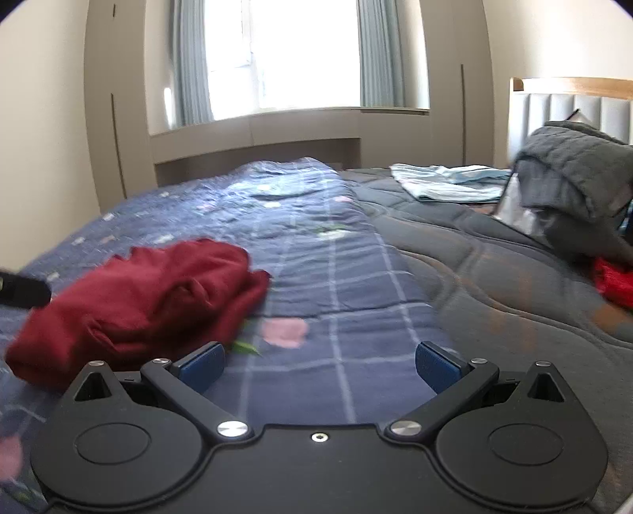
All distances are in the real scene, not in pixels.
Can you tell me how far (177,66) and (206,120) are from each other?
566 mm

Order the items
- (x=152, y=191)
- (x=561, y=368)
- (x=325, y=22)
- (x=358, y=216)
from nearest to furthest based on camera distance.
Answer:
(x=561, y=368)
(x=358, y=216)
(x=152, y=191)
(x=325, y=22)

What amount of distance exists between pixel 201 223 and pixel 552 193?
2.311 ft

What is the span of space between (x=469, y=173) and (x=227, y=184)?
35.65 inches

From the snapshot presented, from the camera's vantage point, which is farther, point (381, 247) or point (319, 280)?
point (381, 247)

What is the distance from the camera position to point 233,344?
0.800ft

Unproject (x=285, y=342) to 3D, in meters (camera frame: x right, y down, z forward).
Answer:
(-0.032, 0.061, 0.250)

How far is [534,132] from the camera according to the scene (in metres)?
0.495

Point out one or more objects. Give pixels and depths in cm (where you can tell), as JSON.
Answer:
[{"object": "blue checked bedspread", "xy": [348, 277], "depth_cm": 34.1}, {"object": "bright window", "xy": [285, 55]}]

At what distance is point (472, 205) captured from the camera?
74.5 cm

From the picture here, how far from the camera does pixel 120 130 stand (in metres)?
1.504

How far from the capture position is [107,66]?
1.260 m

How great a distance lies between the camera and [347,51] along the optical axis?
6.156 feet

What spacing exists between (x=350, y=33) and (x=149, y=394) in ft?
8.613

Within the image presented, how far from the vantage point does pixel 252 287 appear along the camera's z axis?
1.007 ft

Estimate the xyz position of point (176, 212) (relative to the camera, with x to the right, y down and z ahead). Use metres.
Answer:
(-0.435, -0.176, 0.794)

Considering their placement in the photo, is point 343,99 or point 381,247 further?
point 343,99

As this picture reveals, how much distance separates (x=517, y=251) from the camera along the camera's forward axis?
0.456m
